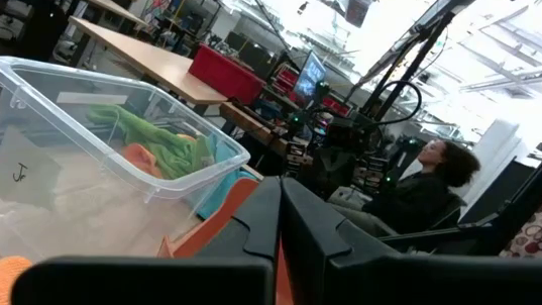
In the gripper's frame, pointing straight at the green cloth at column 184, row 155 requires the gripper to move down.
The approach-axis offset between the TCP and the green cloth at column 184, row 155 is 12.2 inches.
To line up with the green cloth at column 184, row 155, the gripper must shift left.
